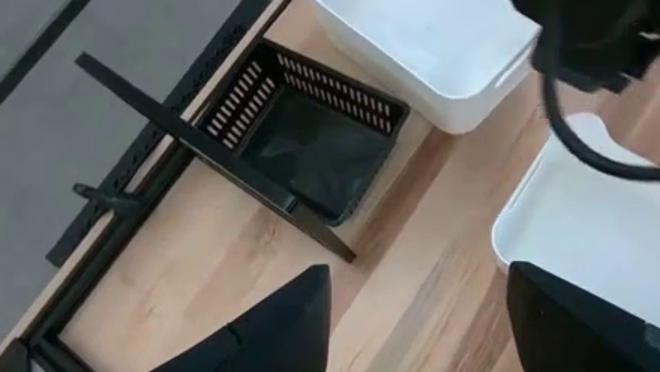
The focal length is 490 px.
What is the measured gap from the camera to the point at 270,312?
0.265 ft

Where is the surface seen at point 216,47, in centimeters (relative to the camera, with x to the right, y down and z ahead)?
(-20.4, -25.2, 91.3)

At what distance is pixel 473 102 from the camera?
37.0 cm

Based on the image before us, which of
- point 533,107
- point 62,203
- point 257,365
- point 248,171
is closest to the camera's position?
point 257,365

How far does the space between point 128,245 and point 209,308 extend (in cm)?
11.3

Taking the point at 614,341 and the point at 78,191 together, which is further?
the point at 78,191

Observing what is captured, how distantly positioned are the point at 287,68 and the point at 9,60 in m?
1.810

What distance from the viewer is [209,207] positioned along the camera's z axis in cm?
50.1

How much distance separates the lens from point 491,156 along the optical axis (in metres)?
0.453

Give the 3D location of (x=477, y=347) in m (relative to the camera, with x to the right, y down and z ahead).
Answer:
(0.127, 0.138, 0.402)

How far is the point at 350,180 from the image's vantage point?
0.444m

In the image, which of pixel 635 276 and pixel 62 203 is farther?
pixel 62 203

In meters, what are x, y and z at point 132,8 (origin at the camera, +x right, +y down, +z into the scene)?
(-0.689, -0.625, 1.790)

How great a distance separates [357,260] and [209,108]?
19.0 cm

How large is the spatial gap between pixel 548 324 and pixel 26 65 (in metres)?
2.108

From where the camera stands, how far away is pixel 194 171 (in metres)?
0.518

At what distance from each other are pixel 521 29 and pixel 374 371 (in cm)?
33.5

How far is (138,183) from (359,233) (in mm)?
232

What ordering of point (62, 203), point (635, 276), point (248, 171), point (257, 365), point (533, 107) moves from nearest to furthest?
1. point (257, 365)
2. point (248, 171)
3. point (635, 276)
4. point (533, 107)
5. point (62, 203)

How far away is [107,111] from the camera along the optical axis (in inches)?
65.70

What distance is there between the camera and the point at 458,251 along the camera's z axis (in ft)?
1.417

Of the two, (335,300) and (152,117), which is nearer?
(152,117)

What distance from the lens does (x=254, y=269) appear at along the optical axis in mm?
470
